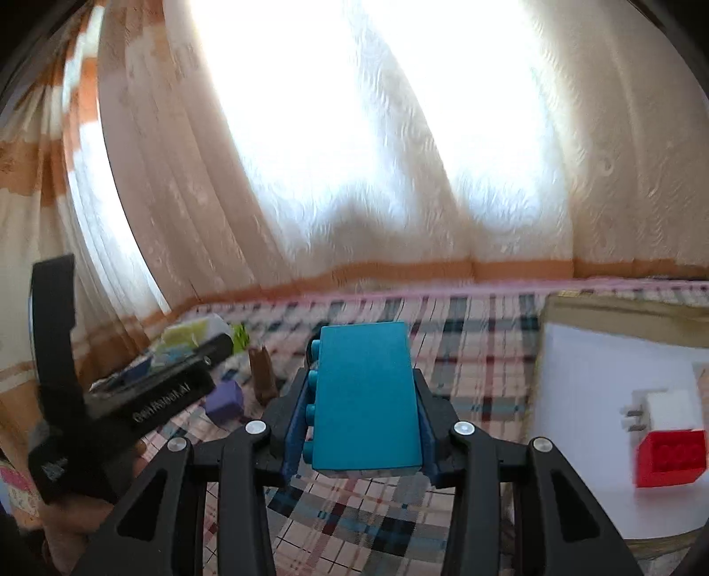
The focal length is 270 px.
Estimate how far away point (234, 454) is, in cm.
6.3
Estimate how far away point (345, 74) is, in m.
0.230
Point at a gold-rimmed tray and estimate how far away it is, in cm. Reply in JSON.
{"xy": [590, 355], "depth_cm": 16.7}
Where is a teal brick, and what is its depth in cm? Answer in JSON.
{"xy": [366, 395], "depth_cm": 9.8}
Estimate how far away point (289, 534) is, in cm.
12.9
